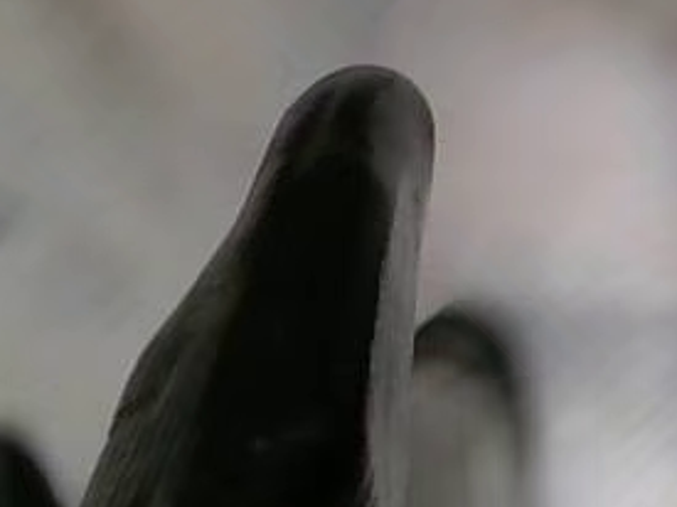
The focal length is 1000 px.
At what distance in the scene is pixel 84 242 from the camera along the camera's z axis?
2.140ft

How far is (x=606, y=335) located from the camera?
59.2cm

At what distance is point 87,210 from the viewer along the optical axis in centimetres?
65.1

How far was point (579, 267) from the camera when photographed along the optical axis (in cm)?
59.3

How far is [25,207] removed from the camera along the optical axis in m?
0.659

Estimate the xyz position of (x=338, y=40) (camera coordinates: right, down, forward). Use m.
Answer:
(0.000, -0.132, 0.616)

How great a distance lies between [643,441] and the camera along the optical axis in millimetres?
590

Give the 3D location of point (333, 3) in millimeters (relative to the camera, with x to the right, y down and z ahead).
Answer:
(-3, -155, 616)

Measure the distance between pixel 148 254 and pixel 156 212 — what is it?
1.05 inches

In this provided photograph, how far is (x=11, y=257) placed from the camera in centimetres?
66.2

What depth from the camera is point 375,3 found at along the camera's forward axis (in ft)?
2.002

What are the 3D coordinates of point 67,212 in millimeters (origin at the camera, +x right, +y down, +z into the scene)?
(-170, -27, 654)

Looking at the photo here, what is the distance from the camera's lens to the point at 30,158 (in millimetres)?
657
